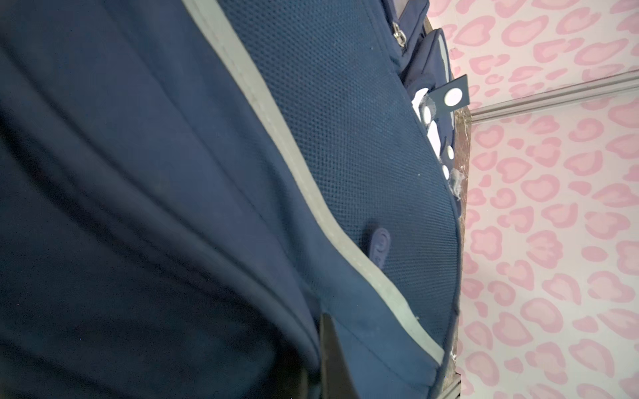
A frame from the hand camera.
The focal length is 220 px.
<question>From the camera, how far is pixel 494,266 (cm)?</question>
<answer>Approximately 63.0 cm.</answer>
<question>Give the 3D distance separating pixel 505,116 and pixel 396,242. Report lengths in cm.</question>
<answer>~82.7 cm</answer>
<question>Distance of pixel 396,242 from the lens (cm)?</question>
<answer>That's 12.6 cm.</answer>
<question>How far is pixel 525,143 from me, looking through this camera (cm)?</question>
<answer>That's 64.3 cm.</answer>
